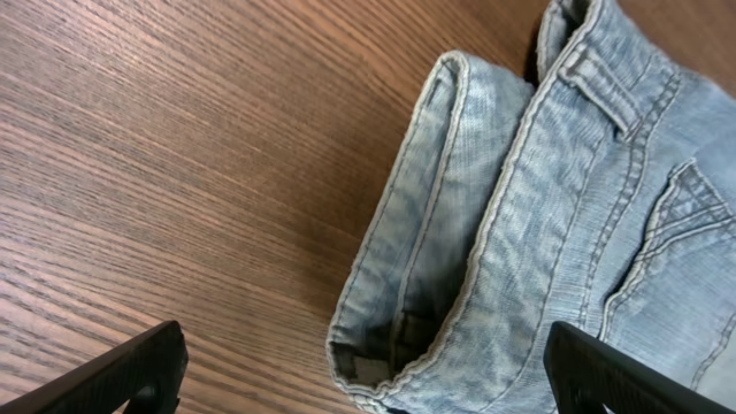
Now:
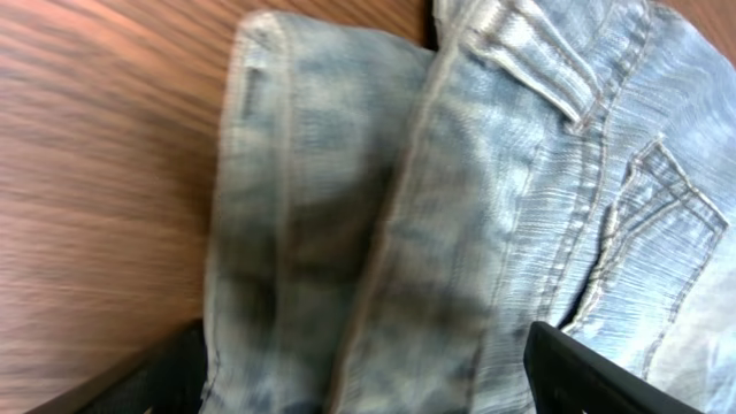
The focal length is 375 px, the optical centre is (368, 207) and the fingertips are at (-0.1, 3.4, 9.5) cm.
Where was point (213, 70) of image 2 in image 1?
[413, 80]
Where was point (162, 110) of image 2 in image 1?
[385, 97]
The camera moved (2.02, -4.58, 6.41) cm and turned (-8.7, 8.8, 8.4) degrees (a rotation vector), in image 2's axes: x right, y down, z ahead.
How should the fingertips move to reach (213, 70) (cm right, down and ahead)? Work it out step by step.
Same point in image 1: (413, 80)
Lens distortion: small
With the camera's turn undone = (413, 80) rotated by (8.7, -8.8, -8.4) degrees = (332, 12)
Disparity in x = 332 - 213 = 119 px
Pixels from centre = 332 - 368 = -36 px
Depth = (focal length * move right - pixels from centre * move ahead) / disparity = (375 * 2.02 - (-36) * 6.41) / 119 = (757.5 - (-230.76)) / 119 = 988.26 / 119 = 8.3 cm
Right of the camera = (x - centre x) * depth / focal length = (213 - 368) * 8.3 / 375 = -3.4 cm
Down from the camera = (y - centre y) * depth / focal length = (70 - 207) * 8.3 / 375 = -3.0 cm
Offset = (right, down, depth) - fingertips = (-3.4, -3.0, 8.3) - (-0.1, 3.4, 9.5) = (-3.3, -6.4, -1.2) cm
Would the fingertips close on that exact spot? no
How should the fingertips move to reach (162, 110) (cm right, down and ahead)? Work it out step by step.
Same point in image 1: (385, 97)
Lens distortion: small
With the camera's turn undone = (385, 97) rotated by (8.7, -8.8, -8.4) degrees = (305, 34)
Disparity in x = 305 - 162 = 143 px
Pixels from centre = 305 - 368 = -63 px
Depth = (focal length * move right - pixels from centre * move ahead) / disparity = (375 * 2.02 - (-63) * 6.41) / 143 = (757.5 - (-403.83)) / 143 = 1161.33 / 143 = 8.1 cm
Right of the camera = (x - centre x) * depth / focal length = (162 - 368) * 8.1 / 375 = -4.4 cm
Down from the camera = (y - centre y) * depth / focal length = (110 - 207) * 8.1 / 375 = -2.1 cm
Offset = (right, down, depth) - fingertips = (-4.4, -2.1, 8.1) - (-0.1, 3.4, 9.5) = (-4.3, -5.5, -1.4) cm
Would the fingertips close on that exact spot? no
